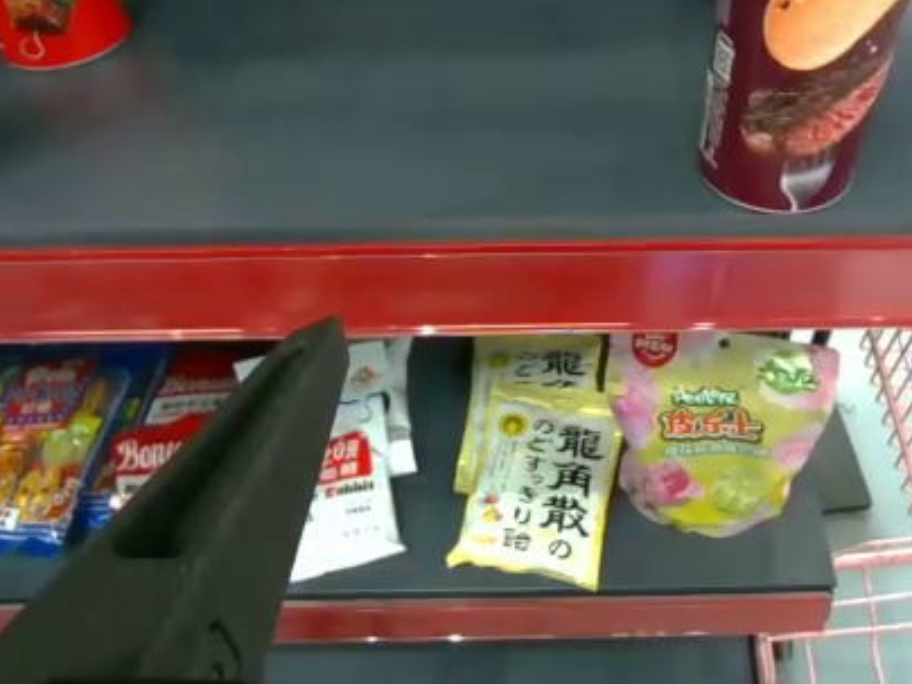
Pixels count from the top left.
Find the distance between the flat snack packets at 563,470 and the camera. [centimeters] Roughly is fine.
~68 cm

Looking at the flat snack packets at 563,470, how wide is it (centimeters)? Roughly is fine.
~12 cm

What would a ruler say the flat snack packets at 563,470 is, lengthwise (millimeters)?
~182 mm

